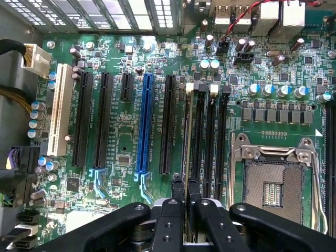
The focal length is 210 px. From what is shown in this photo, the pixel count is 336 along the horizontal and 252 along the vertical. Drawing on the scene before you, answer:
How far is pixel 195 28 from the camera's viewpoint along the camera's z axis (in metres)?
0.199

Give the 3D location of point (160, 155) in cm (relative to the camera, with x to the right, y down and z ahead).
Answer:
(-0.6, 2.4, 18.3)

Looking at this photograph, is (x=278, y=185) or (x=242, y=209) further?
(x=278, y=185)

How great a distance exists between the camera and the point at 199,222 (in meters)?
0.100

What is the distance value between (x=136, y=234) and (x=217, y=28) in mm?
179

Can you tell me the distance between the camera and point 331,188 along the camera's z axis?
6.78 inches

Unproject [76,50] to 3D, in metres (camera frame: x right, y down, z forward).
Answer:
(-0.088, -0.076, 0.199)

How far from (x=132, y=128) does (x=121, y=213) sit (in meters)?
0.108

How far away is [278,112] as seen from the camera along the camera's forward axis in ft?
0.598

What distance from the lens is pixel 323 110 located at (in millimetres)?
182

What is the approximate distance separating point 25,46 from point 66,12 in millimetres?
47

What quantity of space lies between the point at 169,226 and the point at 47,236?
0.552ft

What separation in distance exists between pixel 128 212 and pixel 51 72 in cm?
17.5

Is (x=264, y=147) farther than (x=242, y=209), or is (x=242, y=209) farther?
(x=264, y=147)

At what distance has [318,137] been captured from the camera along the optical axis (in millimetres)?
180

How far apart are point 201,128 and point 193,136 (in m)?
0.010

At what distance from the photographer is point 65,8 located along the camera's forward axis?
0.172 m

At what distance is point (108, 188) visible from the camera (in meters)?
0.193

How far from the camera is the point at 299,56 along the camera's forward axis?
7.41 inches

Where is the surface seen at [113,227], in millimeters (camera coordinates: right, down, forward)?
(-23, 42, 86)

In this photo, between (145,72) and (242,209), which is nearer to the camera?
(242,209)
